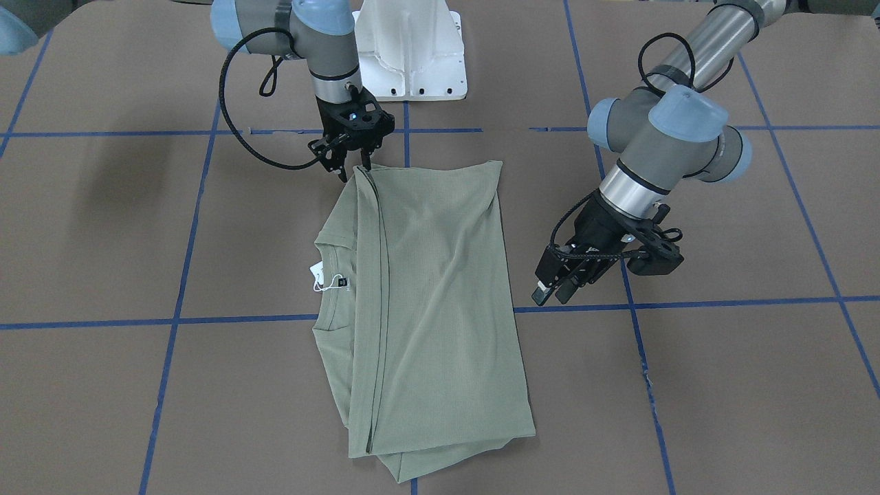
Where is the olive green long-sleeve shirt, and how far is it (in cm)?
(416, 329), 80.8 cm
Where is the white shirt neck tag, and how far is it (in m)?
(317, 271), 0.854 m
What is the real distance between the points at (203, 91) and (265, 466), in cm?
77.0
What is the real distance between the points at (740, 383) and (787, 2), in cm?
61.4
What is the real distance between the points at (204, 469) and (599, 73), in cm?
109.5
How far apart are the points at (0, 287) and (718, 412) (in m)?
1.235
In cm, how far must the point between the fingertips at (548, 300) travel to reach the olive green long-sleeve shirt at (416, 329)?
23.2
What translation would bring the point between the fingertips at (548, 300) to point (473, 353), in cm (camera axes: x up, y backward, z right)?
-9.9, -8.6, -10.7
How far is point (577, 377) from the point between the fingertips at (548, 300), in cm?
18.3
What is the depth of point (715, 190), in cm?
97.0
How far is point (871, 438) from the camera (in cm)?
78.1
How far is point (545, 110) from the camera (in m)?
1.039
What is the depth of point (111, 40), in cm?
107.0
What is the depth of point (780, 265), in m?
0.905
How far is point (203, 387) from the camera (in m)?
0.768
